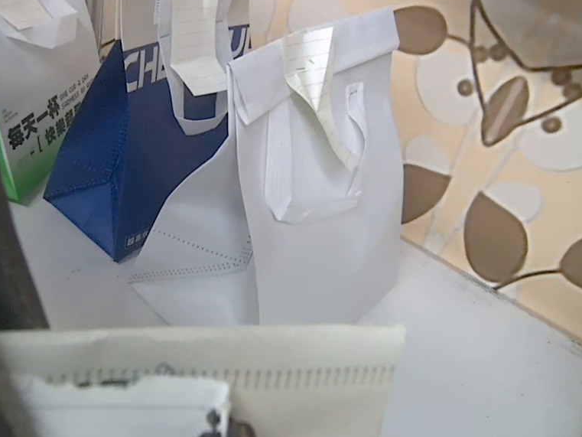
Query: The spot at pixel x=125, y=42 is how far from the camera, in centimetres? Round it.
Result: That's 37 cm.
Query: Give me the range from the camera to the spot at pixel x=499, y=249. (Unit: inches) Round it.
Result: Close to 25 in.
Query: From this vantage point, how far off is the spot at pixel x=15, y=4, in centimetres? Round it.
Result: I'd say 44 cm.
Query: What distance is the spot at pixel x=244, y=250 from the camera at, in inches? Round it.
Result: It's roughly 15 in from the lens.
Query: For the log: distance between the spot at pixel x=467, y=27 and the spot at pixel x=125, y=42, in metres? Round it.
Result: 0.37 m
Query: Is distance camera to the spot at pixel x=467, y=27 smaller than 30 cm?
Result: no
